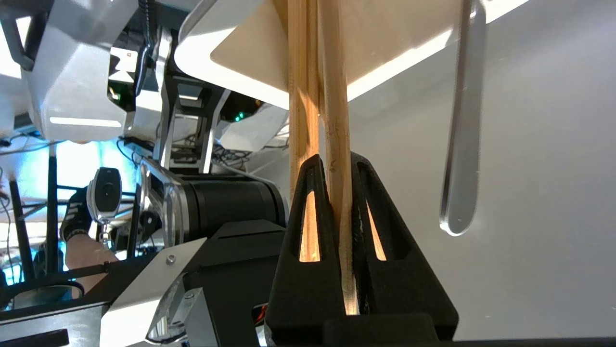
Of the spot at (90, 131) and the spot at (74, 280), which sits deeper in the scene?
The spot at (90, 131).
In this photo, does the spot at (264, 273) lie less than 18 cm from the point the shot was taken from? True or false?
False.
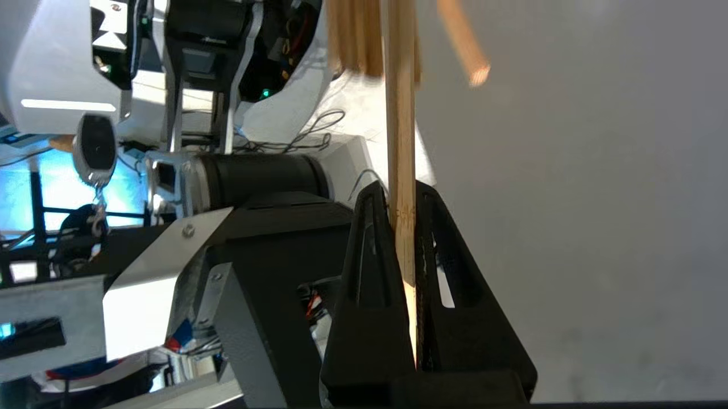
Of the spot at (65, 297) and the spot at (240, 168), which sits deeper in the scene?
The spot at (240, 168).
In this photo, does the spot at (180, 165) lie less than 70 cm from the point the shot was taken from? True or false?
True.
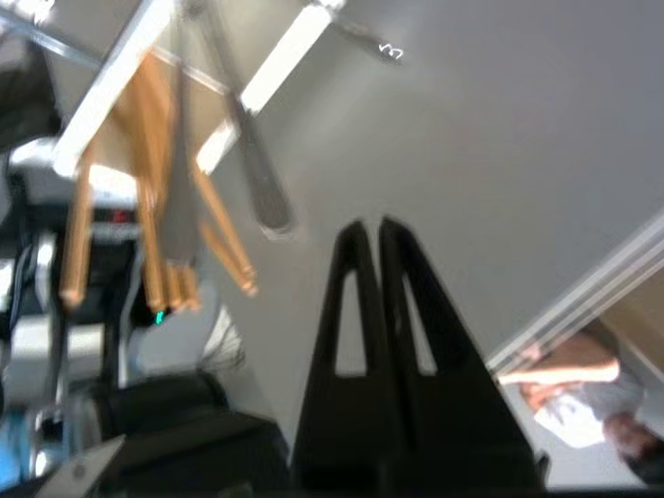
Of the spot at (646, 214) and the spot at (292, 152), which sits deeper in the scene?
The spot at (292, 152).
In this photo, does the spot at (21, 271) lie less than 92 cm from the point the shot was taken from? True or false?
True.
